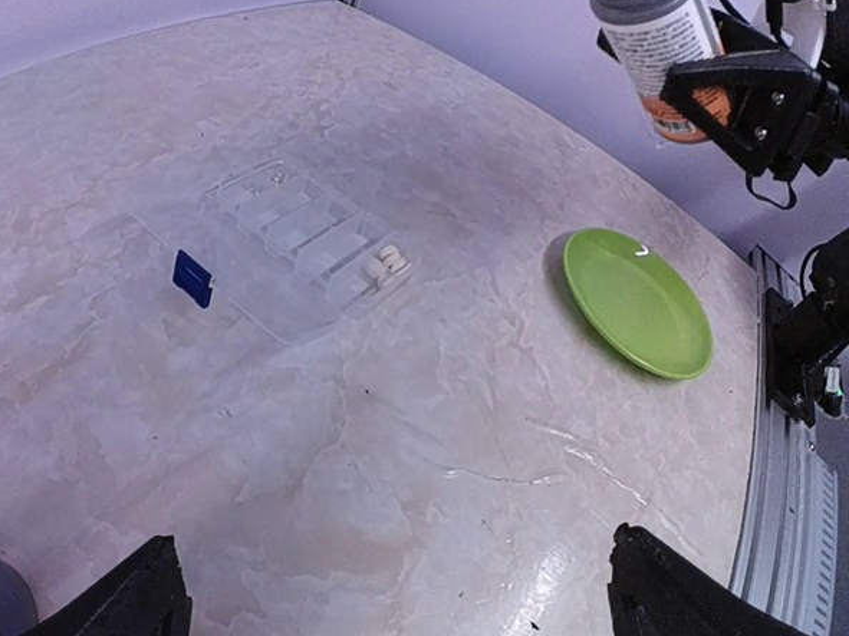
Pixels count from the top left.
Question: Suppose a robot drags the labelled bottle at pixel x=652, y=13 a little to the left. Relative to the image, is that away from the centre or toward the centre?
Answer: toward the centre

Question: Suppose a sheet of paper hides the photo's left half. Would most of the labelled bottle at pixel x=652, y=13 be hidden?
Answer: no

